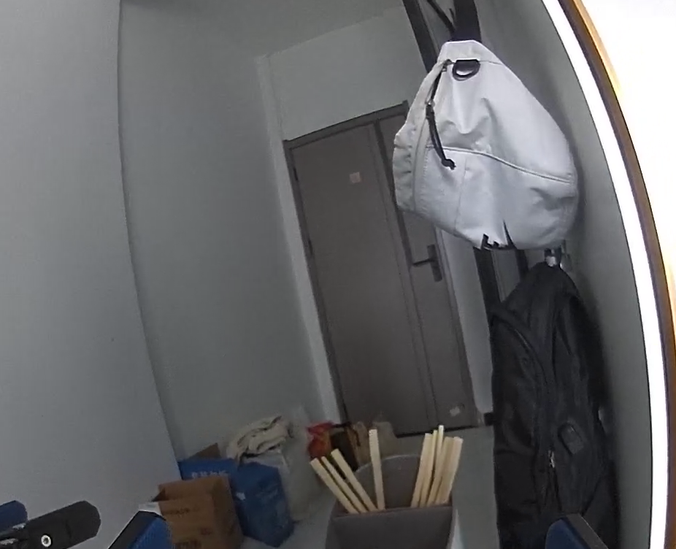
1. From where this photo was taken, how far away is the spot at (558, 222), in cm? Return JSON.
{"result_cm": 49.2}
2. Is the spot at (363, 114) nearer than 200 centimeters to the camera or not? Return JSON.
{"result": false}
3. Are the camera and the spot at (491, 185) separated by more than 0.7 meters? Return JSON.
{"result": false}
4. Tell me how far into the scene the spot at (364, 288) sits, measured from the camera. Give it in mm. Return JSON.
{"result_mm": 2771}
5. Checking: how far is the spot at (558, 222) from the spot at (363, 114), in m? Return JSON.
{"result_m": 2.513}
